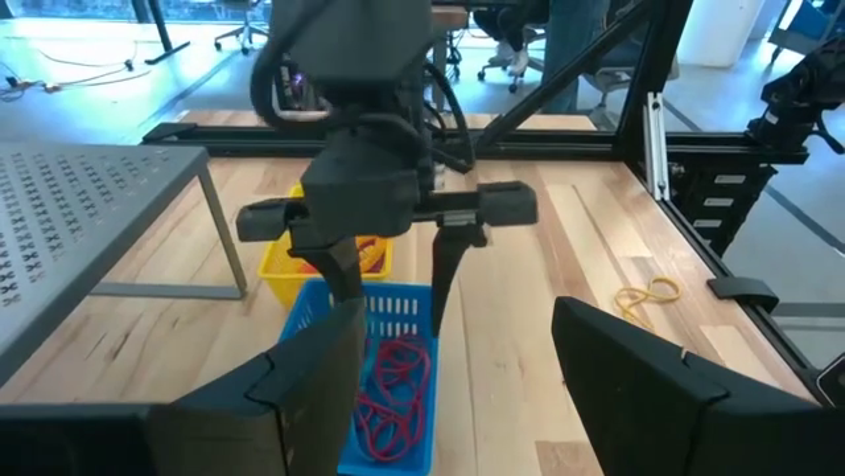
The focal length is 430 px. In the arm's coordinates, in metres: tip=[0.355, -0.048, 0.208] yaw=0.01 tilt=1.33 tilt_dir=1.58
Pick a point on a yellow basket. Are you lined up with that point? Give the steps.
Yellow basket: at (280, 270)
Spot straight below the gripper: below the image
Error right in the image ≈ -0.144 m
Error up in the image ≈ 0.232 m
Image right, in the arm's axes = (cos(yaw), sin(yaw)) = (cos(0.01), sin(0.01)) = (1.000, 0.010)
Image up, in the arm's axes = (-sin(yaw), cos(yaw)) = (-0.010, 1.000)
Move = error right · image right + error up · image up = -0.144 · (1.000, 0.010) + 0.232 · (-0.010, 1.000) = (-0.146, 0.231) m
Goal = tip + move = (0.355, -0.048) + (-0.146, 0.231) = (0.209, 0.183) m
Distance to move = √((-0.146)² + 0.231²) = 0.273 m
Lined up (within 0.02 m)? 0.273 ≥ 0.02, so no
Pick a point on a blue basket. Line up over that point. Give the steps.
Blue basket: at (398, 302)
Spot straight below the gripper: below the image
Error right in the image ≈ -0.032 m
Error up in the image ≈ 0.185 m
Image right, in the arm's axes = (cos(yaw), sin(yaw)) = (cos(0.01), sin(0.01)) = (1.000, 0.010)
Image up, in the arm's axes = (-sin(yaw), cos(yaw)) = (-0.010, 1.000)
Move = error right · image right + error up · image up = -0.032 · (1.000, 0.010) + 0.185 · (-0.010, 1.000) = (-0.034, 0.185) m
Goal = tip + move = (0.355, -0.048) + (-0.034, 0.185) = (0.321, 0.137) m
Distance to move = √((-0.034)² + 0.185²) = 0.188 m
Lined up before moving (within 0.02 m)? 0.188 ≥ 0.02, so no
